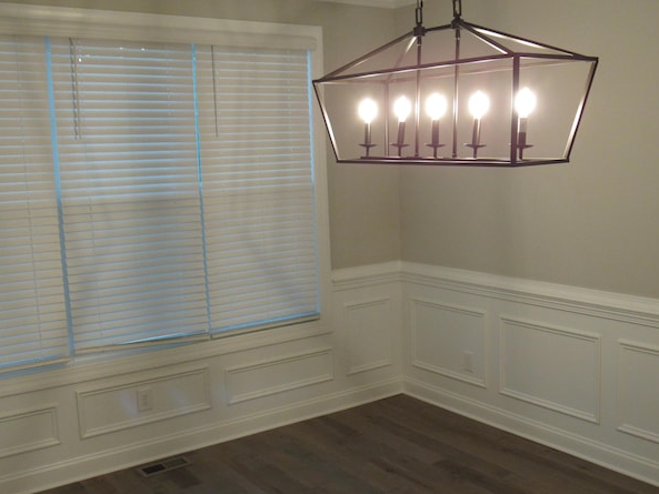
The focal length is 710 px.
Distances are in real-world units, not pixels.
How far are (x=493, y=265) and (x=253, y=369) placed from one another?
1.52 meters

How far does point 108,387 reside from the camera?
367cm

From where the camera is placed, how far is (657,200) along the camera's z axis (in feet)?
10.5

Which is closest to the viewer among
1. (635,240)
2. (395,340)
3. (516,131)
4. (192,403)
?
(516,131)

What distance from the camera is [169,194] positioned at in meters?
3.74

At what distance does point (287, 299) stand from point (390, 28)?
185cm

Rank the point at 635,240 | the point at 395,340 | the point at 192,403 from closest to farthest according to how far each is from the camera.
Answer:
the point at 635,240
the point at 192,403
the point at 395,340

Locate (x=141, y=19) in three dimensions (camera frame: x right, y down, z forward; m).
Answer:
(-0.94, -1.14, 3.56)

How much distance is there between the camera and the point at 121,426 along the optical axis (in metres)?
3.73

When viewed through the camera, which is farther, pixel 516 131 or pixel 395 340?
pixel 395 340

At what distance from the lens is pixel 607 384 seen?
3.50 m

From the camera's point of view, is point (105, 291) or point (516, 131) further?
point (105, 291)

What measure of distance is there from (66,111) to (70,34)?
0.36 m

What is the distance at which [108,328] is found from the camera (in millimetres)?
3636

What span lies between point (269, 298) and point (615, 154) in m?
2.03

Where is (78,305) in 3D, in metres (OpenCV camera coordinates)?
(-1.25, 0.29, 3.54)

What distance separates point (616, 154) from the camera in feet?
11.0

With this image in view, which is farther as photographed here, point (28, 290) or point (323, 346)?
point (323, 346)

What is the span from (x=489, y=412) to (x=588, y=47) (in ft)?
6.95

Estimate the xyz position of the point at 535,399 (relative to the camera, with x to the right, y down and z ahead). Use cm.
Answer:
(114, 84, 389)

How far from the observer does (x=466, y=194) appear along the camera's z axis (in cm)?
416

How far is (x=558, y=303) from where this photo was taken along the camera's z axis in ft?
12.1

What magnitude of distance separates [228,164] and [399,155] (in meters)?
1.89
